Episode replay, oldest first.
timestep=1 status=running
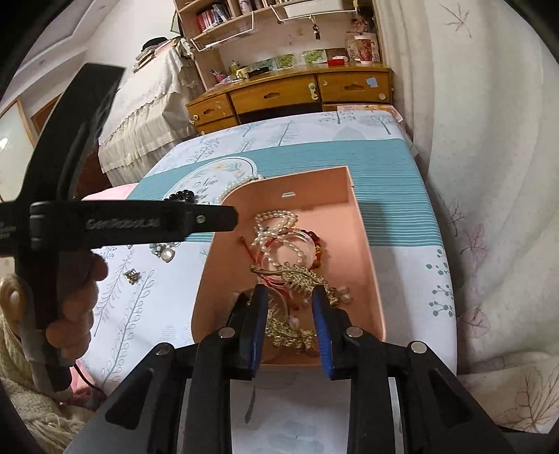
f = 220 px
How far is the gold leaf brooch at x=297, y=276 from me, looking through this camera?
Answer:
17.5cm
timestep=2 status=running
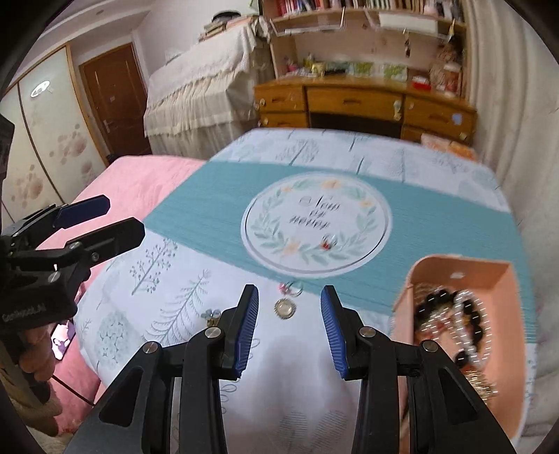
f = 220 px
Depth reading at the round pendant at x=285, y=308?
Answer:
20.5cm
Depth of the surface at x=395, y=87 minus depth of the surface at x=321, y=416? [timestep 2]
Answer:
57.5cm
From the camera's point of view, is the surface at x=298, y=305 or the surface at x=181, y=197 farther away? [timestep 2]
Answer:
the surface at x=181, y=197
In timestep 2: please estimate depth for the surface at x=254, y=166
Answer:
41.8cm
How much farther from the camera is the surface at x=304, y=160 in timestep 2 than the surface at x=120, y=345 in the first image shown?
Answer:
22.1cm
